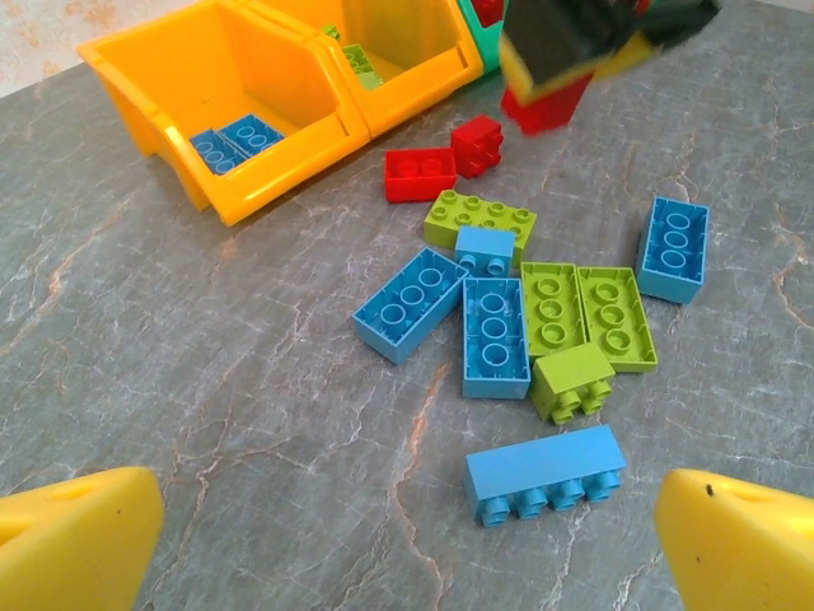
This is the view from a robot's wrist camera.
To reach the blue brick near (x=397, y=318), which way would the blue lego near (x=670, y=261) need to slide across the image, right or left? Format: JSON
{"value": "left"}
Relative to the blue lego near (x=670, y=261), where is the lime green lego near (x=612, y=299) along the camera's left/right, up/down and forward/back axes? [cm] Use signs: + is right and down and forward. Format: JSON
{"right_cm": -3.8, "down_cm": 2.2, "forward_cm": -0.9}
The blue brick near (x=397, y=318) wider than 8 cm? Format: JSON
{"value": false}
